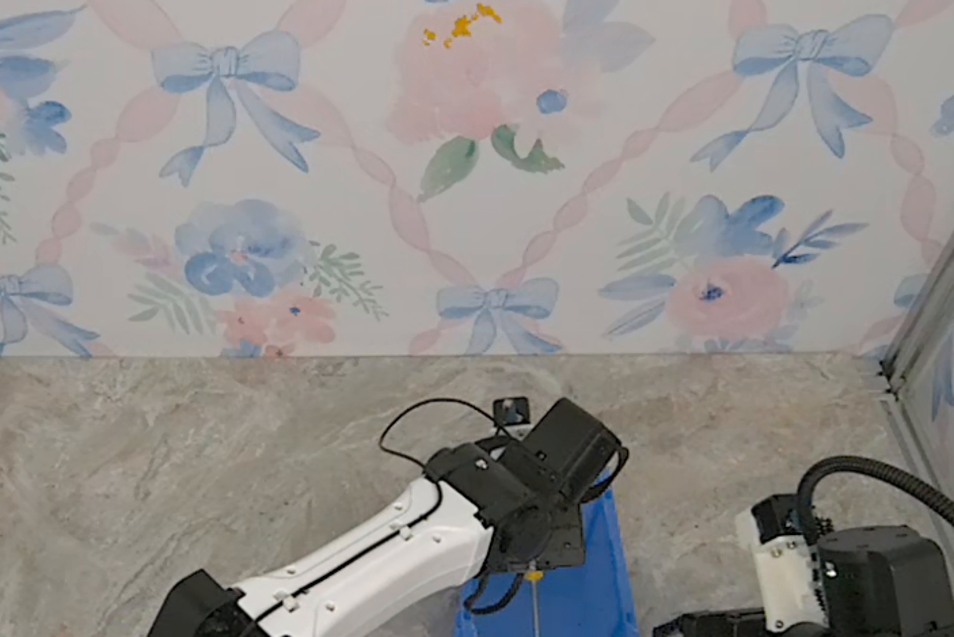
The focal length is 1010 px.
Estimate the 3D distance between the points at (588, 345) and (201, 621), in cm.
81.1
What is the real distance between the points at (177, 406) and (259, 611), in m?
0.660
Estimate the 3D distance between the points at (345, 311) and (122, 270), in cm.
26.1
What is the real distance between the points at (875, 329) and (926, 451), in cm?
15.7
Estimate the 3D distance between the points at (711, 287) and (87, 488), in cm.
75.0
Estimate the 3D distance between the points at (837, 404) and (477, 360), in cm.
42.4
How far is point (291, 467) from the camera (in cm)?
112.8
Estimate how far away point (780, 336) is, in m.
1.231
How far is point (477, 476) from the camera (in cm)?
68.3
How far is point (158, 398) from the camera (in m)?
1.195
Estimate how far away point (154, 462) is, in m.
1.131
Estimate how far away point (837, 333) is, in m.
1.231
